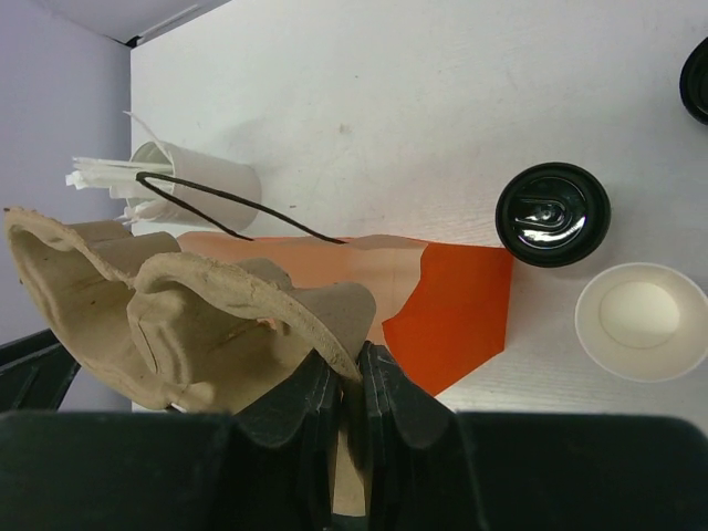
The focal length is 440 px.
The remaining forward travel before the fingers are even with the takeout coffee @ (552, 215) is 17 cm.
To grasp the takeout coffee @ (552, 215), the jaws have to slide right.
